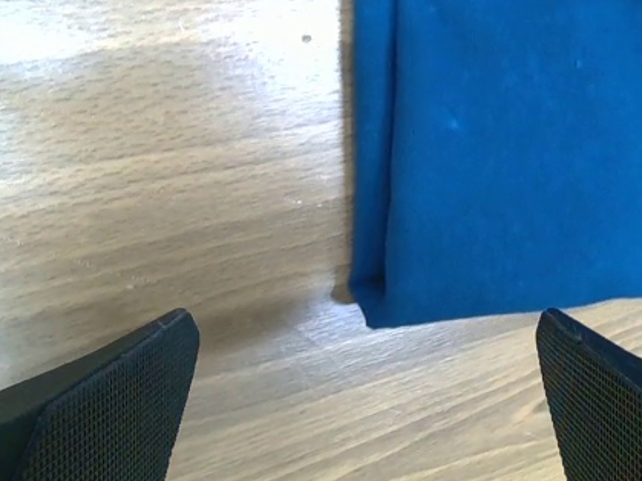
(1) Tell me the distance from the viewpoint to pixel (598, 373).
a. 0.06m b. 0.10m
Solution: b. 0.10m
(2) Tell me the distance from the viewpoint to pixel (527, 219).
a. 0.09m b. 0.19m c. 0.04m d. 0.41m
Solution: b. 0.19m
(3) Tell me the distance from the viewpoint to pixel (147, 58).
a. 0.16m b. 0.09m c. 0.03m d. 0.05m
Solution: a. 0.16m
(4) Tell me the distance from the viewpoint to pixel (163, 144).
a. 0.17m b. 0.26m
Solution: a. 0.17m
